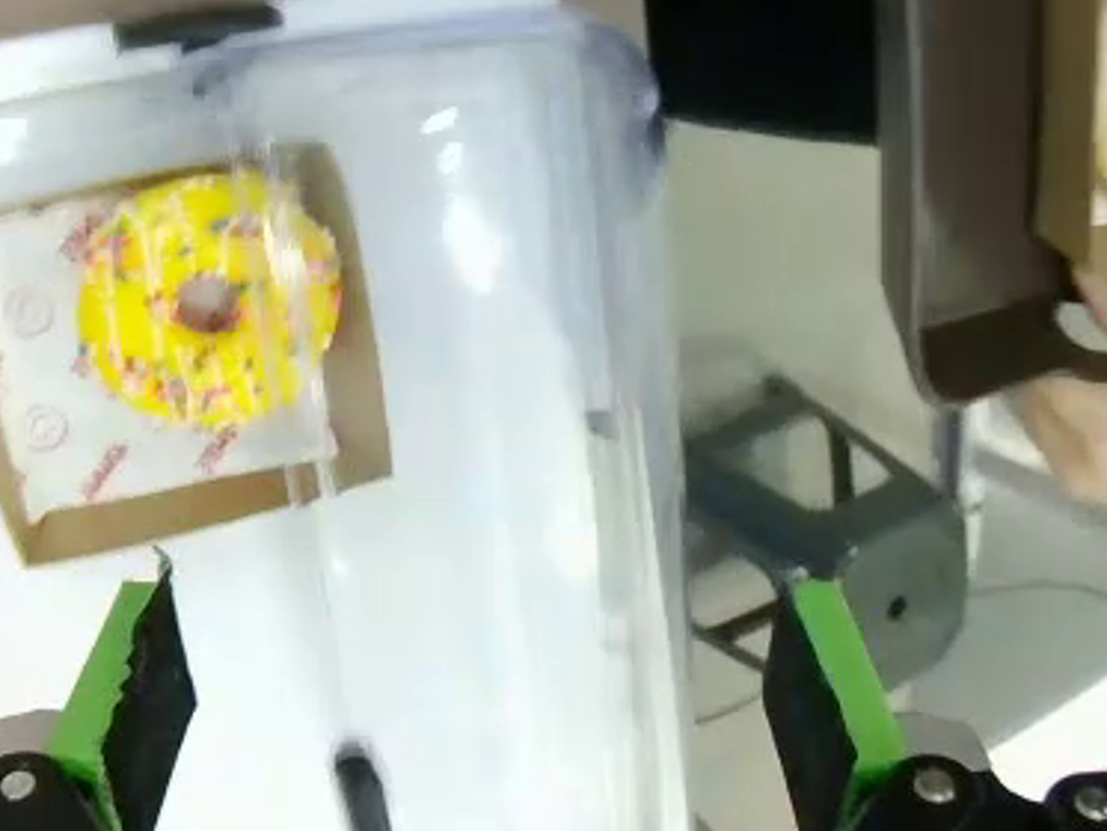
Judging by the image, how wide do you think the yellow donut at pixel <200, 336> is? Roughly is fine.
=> 9 cm
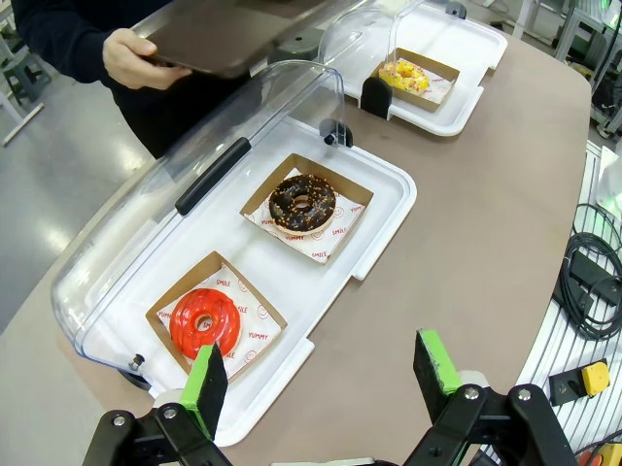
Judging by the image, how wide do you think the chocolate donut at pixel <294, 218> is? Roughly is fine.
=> 9 cm
